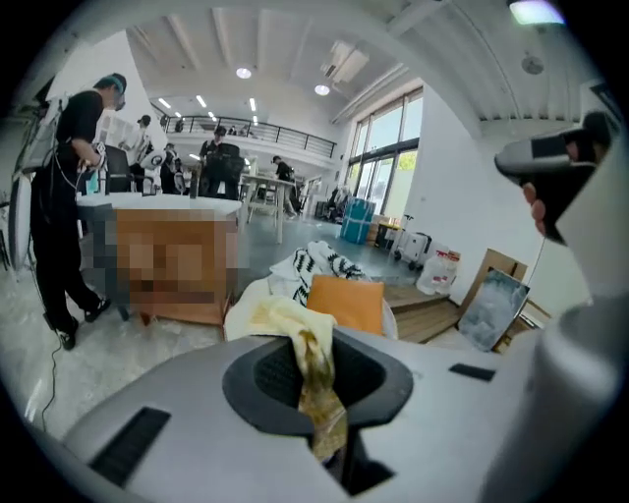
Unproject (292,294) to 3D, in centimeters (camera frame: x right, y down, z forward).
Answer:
(-11.9, 24.4, 80.2)

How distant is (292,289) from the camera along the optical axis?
0.814 m

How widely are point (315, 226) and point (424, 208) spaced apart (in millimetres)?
2582

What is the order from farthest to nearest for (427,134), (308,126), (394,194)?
1. (308,126)
2. (394,194)
3. (427,134)

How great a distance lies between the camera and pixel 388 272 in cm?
176.0

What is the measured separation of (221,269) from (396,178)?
4.487 meters

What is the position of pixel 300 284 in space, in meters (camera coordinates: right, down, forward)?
(-0.077, 0.195, 0.836)

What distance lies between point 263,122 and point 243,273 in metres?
6.845

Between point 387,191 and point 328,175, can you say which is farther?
point 328,175

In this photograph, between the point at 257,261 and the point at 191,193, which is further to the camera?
the point at 257,261

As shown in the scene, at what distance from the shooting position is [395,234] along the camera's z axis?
2883 millimetres

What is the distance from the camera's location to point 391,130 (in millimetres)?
3534

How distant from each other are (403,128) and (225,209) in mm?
5026

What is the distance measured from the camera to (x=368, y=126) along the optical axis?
4538 mm

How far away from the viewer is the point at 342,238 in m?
3.214

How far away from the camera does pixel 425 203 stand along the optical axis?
2448 mm

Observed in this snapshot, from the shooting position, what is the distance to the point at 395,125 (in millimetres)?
3363

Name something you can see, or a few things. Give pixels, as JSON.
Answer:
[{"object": "cream cloth", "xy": [313, 378]}]
